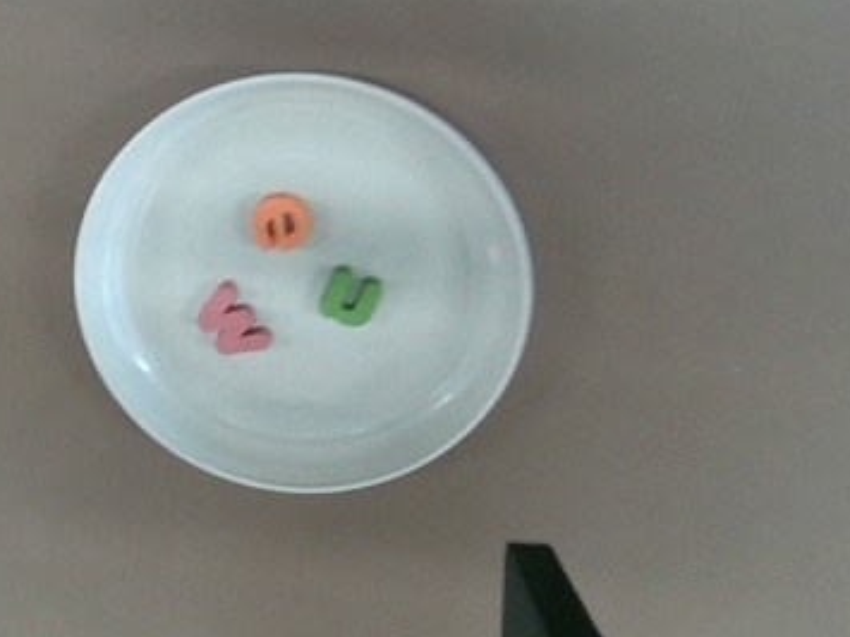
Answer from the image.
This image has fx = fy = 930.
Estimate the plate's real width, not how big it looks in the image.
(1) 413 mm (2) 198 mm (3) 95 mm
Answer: 2
